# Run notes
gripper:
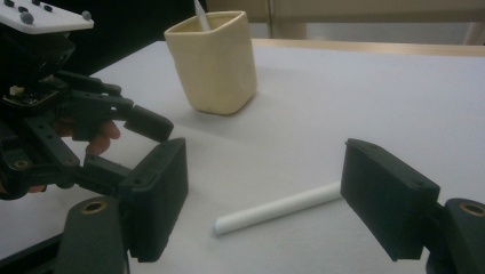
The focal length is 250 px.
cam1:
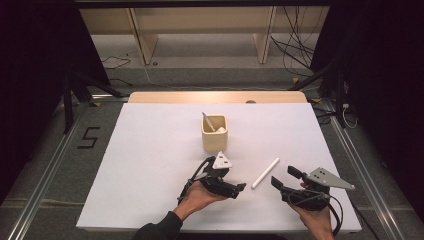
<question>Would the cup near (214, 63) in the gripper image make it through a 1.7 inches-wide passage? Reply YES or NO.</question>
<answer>NO</answer>
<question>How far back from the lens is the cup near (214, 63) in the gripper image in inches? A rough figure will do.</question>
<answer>About 11 inches from the camera.</answer>
